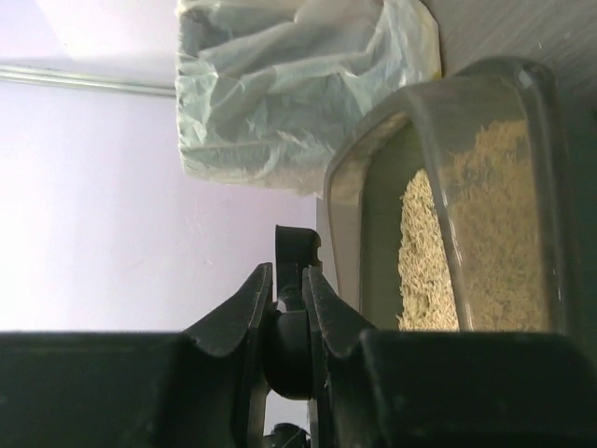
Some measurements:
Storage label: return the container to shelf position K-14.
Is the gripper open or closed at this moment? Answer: Mostly closed
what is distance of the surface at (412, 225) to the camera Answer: Approximately 15.4 inches
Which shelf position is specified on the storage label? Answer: K-14
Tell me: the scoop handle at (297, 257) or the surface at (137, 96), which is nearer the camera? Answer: The scoop handle at (297, 257)
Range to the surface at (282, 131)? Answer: Approximately 16.3 inches
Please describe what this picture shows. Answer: The picture shows a black gripper in front of a grey, open-topped container with pale tan granules inside, with a translucent plastic bag beside it and a pale surface to the left.
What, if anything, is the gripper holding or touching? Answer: The gripper appears to be holding a black, handle-like object between its fingers.
